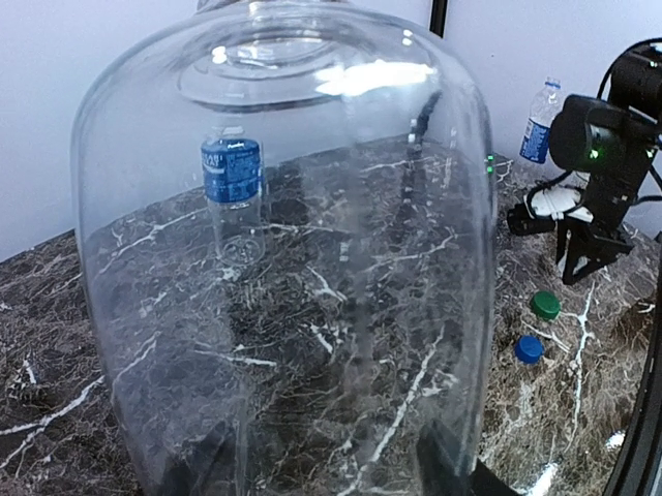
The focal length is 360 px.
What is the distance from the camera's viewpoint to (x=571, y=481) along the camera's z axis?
21.1cm

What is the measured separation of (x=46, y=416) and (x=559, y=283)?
626 millimetres

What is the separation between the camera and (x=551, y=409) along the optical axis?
27.2 cm

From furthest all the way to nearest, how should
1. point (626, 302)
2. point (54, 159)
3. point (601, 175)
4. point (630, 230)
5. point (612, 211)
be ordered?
point (630, 230) → point (54, 159) → point (626, 302) → point (612, 211) → point (601, 175)

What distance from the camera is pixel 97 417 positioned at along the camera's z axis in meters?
0.249

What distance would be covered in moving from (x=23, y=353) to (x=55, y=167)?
0.959ft

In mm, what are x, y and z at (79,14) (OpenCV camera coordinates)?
(-343, -329, 340)

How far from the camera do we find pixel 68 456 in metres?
0.214

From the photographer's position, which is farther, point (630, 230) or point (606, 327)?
point (630, 230)

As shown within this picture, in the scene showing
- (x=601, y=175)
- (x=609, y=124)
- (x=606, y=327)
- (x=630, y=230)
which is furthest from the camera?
(x=630, y=230)

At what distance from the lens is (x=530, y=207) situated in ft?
1.089

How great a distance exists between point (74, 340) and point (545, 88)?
2.646 feet

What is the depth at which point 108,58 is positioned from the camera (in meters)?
0.406

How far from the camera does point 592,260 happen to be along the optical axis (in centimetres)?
34.0

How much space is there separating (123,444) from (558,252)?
519 millimetres

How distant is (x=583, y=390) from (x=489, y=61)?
805 millimetres

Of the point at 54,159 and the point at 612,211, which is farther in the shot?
the point at 54,159

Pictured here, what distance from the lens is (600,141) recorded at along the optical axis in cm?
23.3

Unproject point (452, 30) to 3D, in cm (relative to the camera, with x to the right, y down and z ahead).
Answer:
(35.2, -59.3, 79.4)

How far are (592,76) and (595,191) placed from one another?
0.539m

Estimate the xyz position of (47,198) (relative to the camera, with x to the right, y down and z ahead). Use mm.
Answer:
(-436, -79, 440)

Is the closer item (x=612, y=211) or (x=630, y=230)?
(x=612, y=211)

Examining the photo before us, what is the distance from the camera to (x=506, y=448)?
0.245 meters
